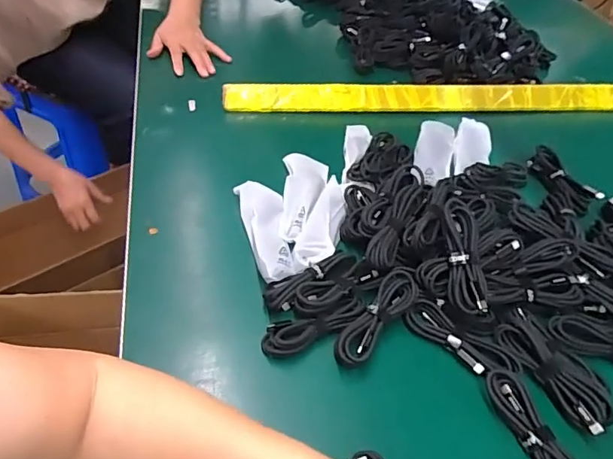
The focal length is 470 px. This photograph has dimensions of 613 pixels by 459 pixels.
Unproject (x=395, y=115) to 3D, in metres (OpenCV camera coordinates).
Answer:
(0.142, -0.183, 0.775)

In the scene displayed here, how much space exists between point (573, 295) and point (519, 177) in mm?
215

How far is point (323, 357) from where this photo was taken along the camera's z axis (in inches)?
18.53

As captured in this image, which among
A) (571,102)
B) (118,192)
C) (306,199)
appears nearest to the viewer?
(306,199)

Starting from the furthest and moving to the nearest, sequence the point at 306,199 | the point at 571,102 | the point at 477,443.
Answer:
the point at 571,102 → the point at 306,199 → the point at 477,443

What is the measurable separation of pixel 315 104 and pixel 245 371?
448 millimetres

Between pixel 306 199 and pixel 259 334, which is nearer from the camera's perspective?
pixel 259 334

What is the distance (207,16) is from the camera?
1157 mm

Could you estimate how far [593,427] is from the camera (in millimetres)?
413

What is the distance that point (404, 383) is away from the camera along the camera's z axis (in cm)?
46.6

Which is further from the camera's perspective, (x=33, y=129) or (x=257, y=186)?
(x=33, y=129)

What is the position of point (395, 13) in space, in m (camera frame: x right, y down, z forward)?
(0.170, -0.418, 0.935)

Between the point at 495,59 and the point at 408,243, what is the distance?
52.9 cm

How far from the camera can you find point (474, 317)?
487mm

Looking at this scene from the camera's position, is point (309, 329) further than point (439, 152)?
No

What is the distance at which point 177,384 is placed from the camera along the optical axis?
34.2 cm

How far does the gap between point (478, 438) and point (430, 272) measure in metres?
0.157

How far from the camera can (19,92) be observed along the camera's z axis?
1104 millimetres

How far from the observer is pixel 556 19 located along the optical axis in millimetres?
1274

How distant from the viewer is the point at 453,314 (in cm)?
48.9

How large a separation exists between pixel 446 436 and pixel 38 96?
44.14 inches

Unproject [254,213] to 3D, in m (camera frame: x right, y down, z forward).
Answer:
(-0.061, -0.018, 0.541)

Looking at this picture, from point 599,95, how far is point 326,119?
45.9 centimetres
